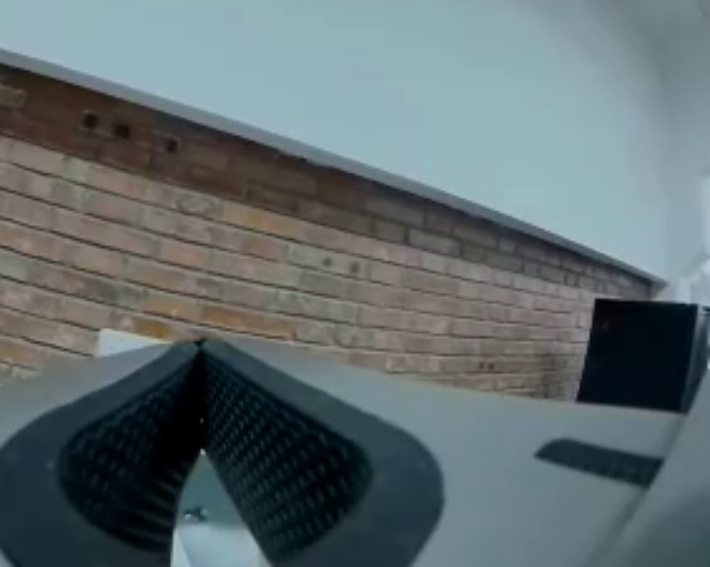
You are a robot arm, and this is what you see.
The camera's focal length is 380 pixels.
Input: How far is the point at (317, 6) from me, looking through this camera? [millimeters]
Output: Looks like 772 mm.
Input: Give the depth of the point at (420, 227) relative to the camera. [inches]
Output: 47.7 in, roughly.
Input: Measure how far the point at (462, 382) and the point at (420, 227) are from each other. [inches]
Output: I'd say 22.0 in.
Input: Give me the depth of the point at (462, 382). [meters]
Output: Around 1.403 m.
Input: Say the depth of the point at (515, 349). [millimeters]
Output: Approximately 1585 mm.
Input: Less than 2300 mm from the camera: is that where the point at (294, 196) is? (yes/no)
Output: yes
